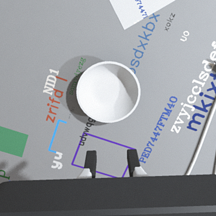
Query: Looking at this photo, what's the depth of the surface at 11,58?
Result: 344 millimetres
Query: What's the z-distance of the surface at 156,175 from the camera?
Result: 424 millimetres
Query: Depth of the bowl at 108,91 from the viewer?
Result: 361 millimetres
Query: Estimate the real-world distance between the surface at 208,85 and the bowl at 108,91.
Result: 162 millimetres
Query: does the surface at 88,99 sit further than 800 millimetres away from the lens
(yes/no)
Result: no
